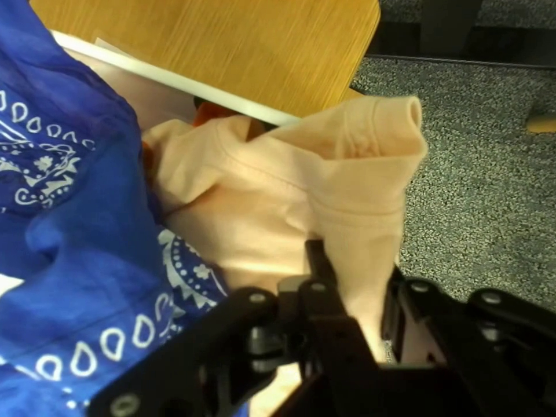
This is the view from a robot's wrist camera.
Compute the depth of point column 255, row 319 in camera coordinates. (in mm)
112
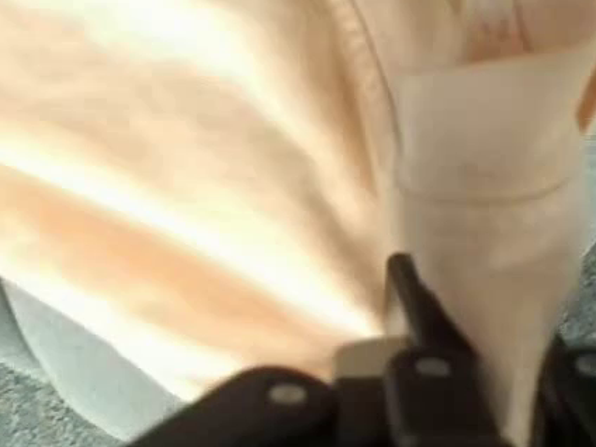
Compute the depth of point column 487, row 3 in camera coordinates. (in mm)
170
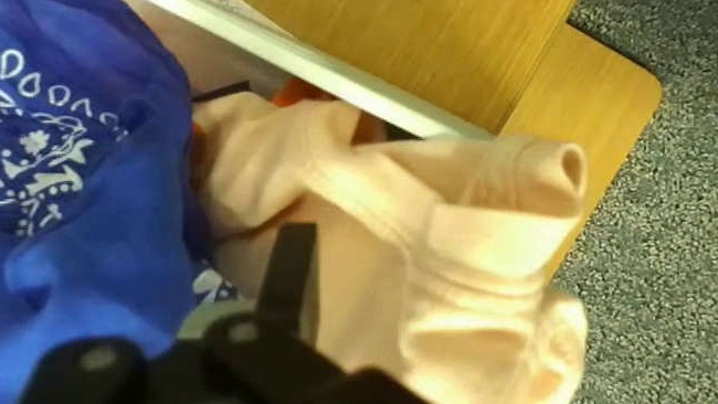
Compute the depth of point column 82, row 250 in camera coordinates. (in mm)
168
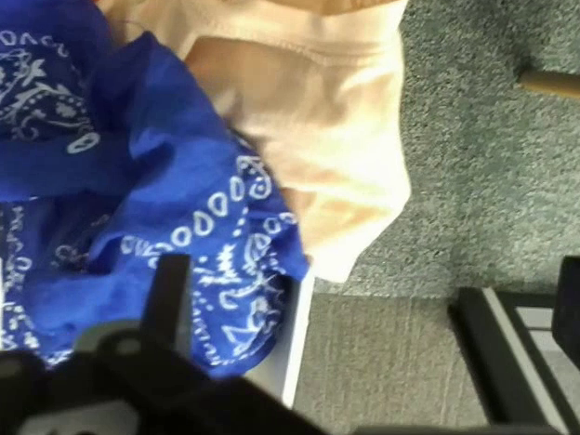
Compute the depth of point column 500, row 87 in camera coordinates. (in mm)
1148
